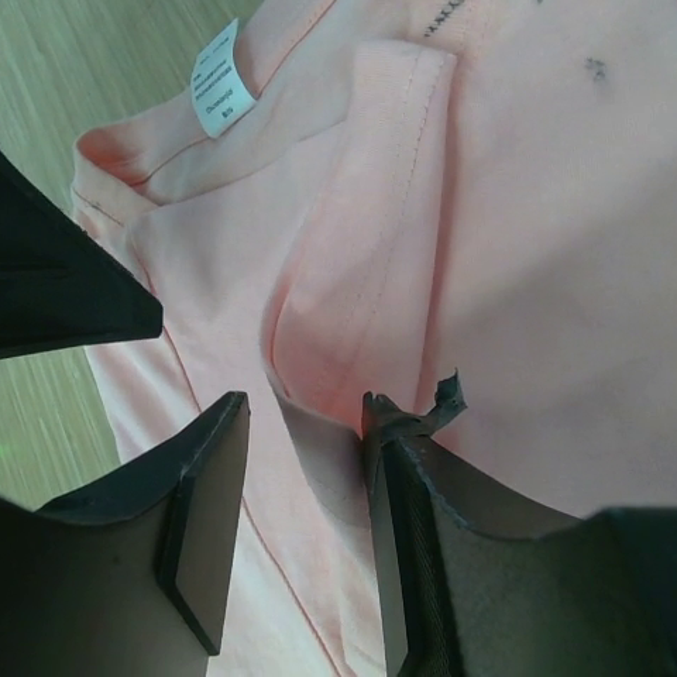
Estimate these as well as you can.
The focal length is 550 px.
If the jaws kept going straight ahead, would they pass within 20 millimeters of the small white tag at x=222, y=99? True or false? False.
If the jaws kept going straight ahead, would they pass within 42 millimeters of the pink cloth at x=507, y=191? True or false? False.
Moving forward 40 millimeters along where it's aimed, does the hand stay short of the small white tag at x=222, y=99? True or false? True.
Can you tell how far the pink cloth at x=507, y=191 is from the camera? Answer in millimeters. About 145 millimeters.
